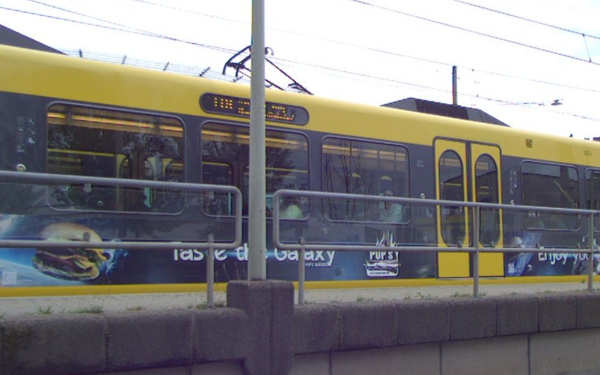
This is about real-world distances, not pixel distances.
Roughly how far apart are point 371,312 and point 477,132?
214 inches

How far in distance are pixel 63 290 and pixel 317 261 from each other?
3115 millimetres

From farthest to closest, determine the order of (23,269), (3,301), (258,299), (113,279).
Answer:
(113,279)
(23,269)
(3,301)
(258,299)

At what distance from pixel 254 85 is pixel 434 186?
15.3 ft

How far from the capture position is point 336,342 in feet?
15.3

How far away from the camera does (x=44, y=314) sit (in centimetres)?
388

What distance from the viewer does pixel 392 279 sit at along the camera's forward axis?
27.0 feet

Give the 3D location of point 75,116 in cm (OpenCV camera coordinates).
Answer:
(-310, -93, 828)

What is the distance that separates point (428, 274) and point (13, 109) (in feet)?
18.8

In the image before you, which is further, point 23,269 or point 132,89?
point 132,89

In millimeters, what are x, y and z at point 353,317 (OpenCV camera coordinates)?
(434, 1008, 4699)

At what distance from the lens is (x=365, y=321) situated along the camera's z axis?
15.6 feet

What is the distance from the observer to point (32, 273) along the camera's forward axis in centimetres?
594

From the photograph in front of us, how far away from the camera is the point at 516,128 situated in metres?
9.88

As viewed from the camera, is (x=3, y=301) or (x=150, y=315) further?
(x=3, y=301)

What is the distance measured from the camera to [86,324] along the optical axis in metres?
3.67

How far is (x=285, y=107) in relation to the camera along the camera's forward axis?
7686 millimetres

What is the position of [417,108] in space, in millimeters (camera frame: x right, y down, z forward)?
(1853, -1175, 9437)

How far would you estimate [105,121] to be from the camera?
8.50 m

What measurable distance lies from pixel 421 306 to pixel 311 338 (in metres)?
1.13

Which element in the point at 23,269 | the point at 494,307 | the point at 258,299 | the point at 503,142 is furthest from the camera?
the point at 503,142

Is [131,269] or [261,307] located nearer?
[261,307]

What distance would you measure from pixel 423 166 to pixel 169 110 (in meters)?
3.80
